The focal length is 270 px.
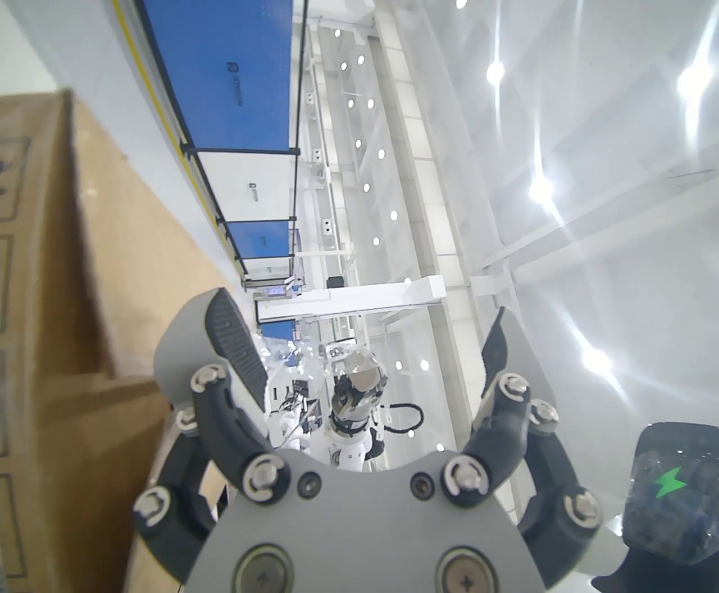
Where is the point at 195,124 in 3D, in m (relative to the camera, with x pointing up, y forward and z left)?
(1.551, 2.325, 1.554)

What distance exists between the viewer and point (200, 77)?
195.1 centimetres

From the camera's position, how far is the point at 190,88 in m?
2.01

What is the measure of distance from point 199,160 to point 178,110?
0.59 m

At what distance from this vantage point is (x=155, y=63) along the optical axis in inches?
72.29

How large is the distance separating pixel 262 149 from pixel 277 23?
3.948 feet

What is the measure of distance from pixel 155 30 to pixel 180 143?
993 mm

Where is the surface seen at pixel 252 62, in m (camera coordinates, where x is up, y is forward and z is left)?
(1.764, 1.928, 0.873)

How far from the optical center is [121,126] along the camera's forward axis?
1517 millimetres

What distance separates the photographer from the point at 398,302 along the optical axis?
306.58 inches

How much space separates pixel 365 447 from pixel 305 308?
22.578ft

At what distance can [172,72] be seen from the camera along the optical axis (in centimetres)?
186.4

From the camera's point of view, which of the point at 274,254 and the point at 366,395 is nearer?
the point at 366,395

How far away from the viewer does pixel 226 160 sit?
2799 mm

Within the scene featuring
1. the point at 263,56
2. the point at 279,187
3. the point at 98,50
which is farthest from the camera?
the point at 279,187

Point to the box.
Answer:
[67, 279]

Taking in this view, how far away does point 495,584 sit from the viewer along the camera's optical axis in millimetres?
54

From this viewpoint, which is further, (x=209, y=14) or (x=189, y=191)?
(x=189, y=191)
